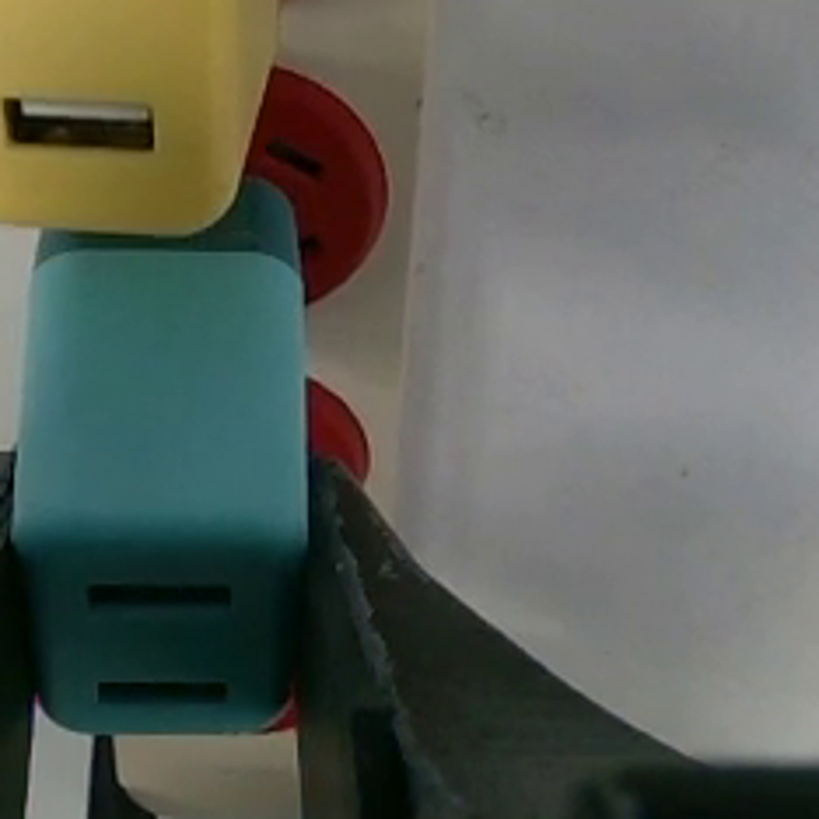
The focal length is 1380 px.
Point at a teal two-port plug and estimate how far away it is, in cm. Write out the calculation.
Location: (162, 390)
Edges: (19, 458), (306, 458)
Size in pixels = 306 - 19 = 287 px
Real size ≈ 2.5 cm
Distance from the camera = focal length * real size / size in pixels = 1380 * 2.5 / 287 = 12.0 cm
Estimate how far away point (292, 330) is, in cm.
12.9
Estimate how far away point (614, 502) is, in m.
0.239
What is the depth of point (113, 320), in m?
0.127
